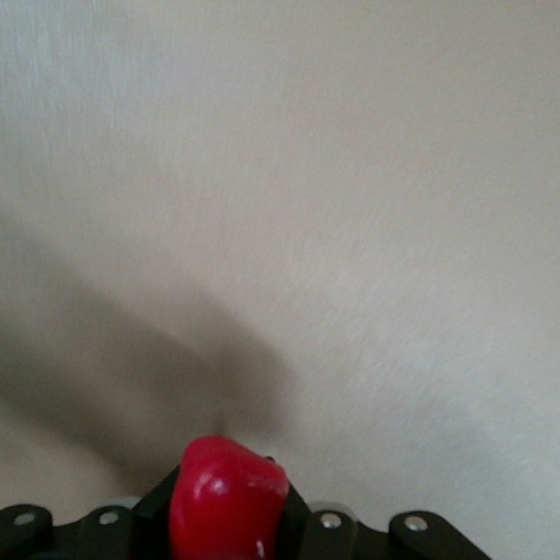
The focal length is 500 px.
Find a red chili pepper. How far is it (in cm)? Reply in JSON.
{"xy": [230, 491], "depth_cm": 10.4}
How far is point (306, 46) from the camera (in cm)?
14.8
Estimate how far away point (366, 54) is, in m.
0.15
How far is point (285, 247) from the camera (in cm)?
15.9
